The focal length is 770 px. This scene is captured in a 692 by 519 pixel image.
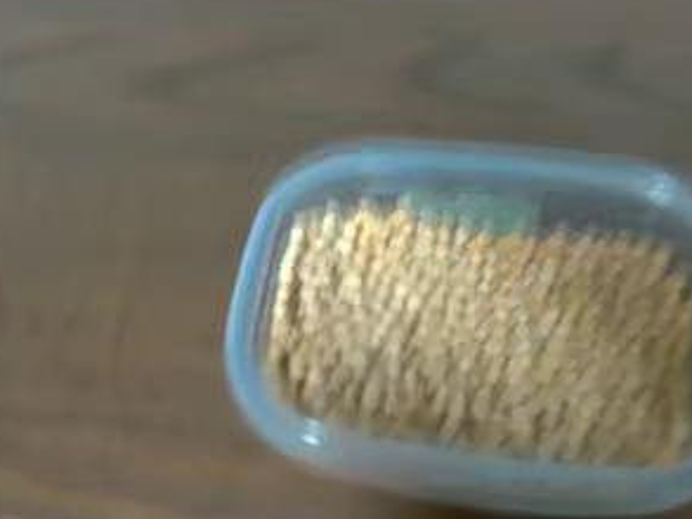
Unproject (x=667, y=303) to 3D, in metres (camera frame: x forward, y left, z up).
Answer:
(0.262, -0.108, -0.015)

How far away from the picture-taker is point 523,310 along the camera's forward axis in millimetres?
269

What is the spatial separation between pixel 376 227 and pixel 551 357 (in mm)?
75

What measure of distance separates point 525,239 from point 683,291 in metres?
0.056

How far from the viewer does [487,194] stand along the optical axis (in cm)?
27.6

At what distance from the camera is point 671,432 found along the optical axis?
0.238m

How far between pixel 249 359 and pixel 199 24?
268 millimetres

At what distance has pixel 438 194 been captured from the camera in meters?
0.278

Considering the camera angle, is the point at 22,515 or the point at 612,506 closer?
the point at 612,506

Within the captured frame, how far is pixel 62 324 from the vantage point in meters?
0.323

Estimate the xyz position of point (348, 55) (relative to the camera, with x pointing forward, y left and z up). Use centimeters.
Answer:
(41.9, -0.1, 10.9)

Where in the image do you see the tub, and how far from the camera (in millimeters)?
(494, 329), 267 millimeters

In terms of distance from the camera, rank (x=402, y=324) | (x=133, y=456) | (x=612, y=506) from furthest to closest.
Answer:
(x=133, y=456)
(x=402, y=324)
(x=612, y=506)

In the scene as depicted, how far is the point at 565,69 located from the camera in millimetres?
411

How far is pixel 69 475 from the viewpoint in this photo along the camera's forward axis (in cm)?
28.4

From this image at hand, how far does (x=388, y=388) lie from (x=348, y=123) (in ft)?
0.592

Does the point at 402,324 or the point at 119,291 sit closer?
the point at 402,324

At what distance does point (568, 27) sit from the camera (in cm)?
43.2
